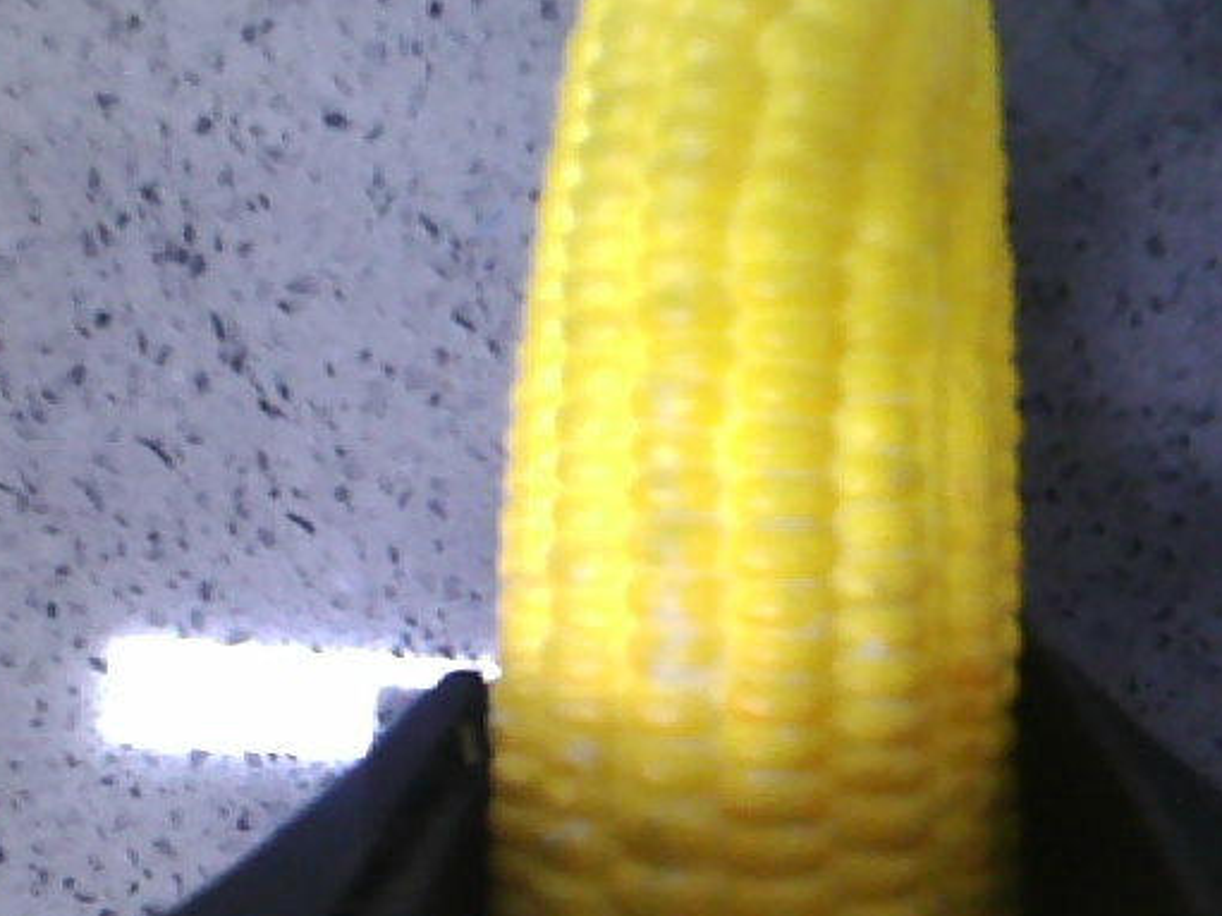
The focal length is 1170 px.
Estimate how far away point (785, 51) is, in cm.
9.4
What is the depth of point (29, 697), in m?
0.139
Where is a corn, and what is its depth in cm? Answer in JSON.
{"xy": [761, 599], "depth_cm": 8.8}
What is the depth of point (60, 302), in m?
0.140
